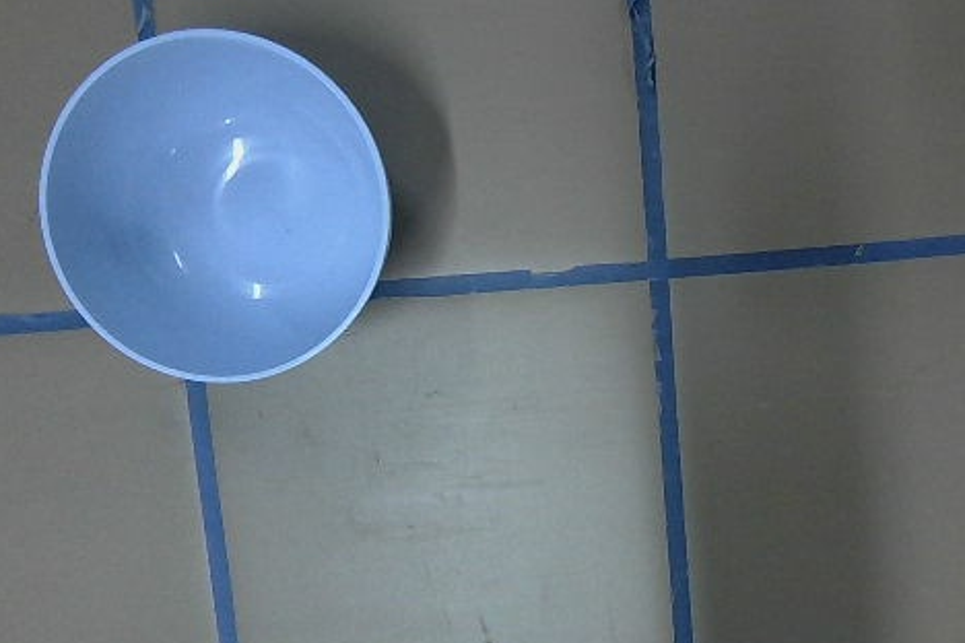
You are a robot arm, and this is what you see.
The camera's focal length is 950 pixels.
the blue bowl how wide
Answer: 15.4 centimetres.
